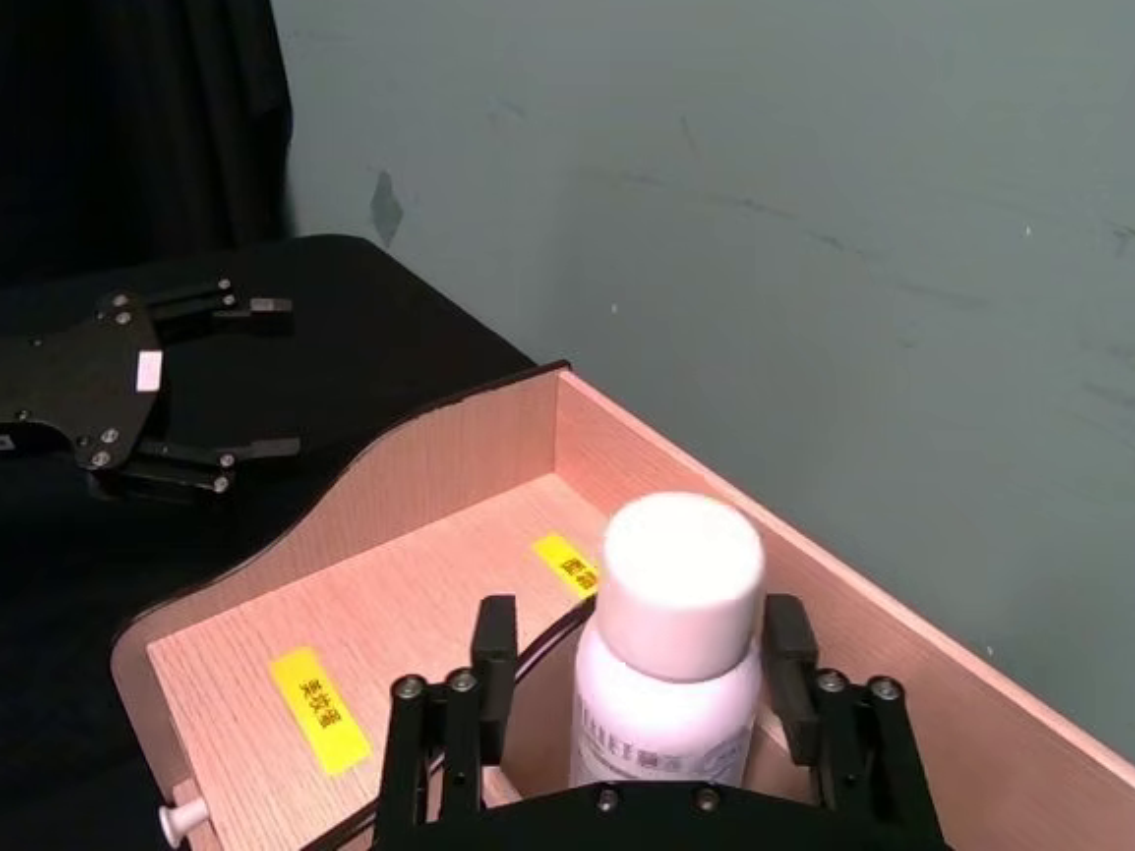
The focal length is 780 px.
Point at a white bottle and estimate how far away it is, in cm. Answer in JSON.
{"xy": [669, 675], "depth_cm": 16.7}
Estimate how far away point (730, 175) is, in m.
0.412
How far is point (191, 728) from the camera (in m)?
0.236
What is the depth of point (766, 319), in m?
0.422
